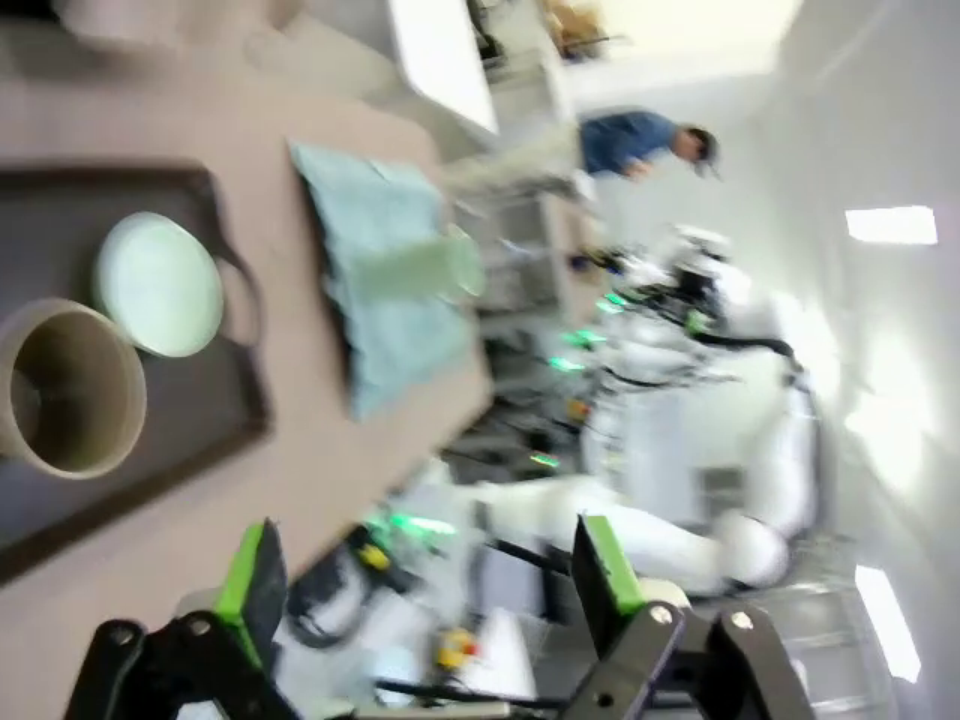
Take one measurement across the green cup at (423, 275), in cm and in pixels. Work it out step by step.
True size ~ 17.4 cm
Edges: (364, 297), (479, 255)
Apparent size = sqrt((479 - 364)**2 + (297 - 255)**2) = 122 px
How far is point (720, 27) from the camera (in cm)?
332.2
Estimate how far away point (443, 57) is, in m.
1.27
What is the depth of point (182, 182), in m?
0.47
